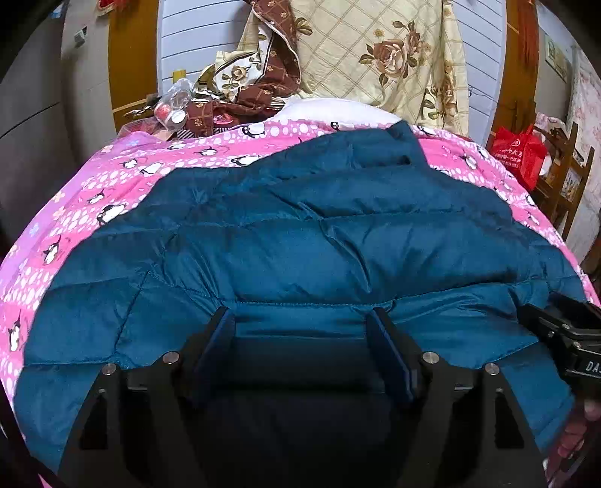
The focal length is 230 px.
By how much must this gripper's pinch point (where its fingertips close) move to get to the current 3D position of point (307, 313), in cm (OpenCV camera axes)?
(0.4, 0.1, 0.3)

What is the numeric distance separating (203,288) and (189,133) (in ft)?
2.30

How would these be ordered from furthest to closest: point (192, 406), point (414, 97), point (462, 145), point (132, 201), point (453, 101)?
1. point (414, 97)
2. point (453, 101)
3. point (462, 145)
4. point (132, 201)
5. point (192, 406)

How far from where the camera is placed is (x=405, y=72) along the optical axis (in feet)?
2.07

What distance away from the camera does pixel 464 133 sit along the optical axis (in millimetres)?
643

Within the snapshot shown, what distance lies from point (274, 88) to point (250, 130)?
33.9 cm

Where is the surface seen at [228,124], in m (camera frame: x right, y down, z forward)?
(-0.232, -0.404, 0.625)

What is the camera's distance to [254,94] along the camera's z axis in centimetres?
59.9

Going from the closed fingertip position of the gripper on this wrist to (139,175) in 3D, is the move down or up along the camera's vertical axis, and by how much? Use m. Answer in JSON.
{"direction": "up", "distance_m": 0.171}

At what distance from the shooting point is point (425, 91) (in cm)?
66.5

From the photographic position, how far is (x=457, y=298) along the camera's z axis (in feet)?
0.45

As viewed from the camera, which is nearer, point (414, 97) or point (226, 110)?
point (226, 110)

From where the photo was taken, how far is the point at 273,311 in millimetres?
134

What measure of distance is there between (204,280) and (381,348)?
110mm

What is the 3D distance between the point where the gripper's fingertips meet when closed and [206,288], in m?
0.06

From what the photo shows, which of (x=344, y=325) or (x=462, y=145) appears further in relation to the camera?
(x=462, y=145)

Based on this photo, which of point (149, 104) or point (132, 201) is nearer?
point (132, 201)

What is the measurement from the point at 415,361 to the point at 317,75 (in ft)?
3.11

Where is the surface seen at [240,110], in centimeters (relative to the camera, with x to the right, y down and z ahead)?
(-19.1, -44.6, 61.2)

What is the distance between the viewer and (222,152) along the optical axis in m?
0.39

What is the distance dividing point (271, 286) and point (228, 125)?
679 mm

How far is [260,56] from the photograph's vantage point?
0.59 meters

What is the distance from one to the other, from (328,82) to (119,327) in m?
0.96

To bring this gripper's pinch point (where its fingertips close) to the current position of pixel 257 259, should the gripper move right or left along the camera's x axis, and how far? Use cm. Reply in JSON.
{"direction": "left", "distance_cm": 2.7}

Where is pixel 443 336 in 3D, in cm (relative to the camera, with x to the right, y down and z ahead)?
(9.3, 5.5, 12.3)

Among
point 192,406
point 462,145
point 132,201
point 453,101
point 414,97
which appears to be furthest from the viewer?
point 414,97

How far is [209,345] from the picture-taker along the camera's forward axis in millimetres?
78
